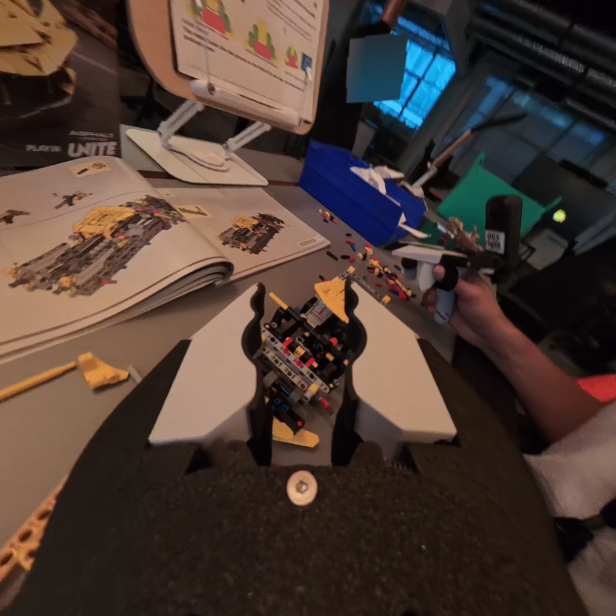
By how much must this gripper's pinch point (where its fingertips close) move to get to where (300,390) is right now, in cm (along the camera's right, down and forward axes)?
(-0.6, 8.3, 6.1)

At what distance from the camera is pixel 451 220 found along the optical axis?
1.260 m

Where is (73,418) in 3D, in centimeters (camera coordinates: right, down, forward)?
(-14.4, 6.8, 15.9)

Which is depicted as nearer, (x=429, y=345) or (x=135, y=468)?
(x=135, y=468)

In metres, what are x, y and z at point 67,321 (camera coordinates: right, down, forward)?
(-0.179, 0.010, 0.192)

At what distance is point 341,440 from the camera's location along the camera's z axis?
0.212m

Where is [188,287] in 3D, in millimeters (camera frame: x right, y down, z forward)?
(-116, -20, 252)

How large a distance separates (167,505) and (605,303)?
1370 millimetres

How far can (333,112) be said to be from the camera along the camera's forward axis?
1289mm

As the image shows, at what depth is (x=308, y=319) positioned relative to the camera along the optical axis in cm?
29.1

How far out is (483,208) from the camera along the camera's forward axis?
1.255m

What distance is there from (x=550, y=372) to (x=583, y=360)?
12.474 ft

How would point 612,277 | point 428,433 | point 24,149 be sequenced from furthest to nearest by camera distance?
1. point 612,277
2. point 24,149
3. point 428,433

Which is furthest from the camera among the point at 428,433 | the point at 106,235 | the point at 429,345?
the point at 106,235

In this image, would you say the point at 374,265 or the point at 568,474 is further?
the point at 374,265

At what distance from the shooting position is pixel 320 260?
0.440 meters

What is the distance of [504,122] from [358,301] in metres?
1.764

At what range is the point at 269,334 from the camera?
23.9 centimetres

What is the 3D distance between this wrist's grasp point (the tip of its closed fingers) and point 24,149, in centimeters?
35.1

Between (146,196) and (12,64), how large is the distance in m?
0.141

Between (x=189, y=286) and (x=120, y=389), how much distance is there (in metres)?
0.107

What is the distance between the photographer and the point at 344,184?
1.927 feet

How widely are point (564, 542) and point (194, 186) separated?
1.976ft

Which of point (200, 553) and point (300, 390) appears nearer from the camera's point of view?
point (200, 553)

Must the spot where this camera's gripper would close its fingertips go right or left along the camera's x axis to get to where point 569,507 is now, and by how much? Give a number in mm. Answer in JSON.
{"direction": "right", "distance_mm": 242}

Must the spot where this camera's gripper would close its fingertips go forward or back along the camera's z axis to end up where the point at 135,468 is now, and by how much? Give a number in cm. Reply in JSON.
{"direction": "back", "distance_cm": 9.7}

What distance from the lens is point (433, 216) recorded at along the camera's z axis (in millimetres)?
1303
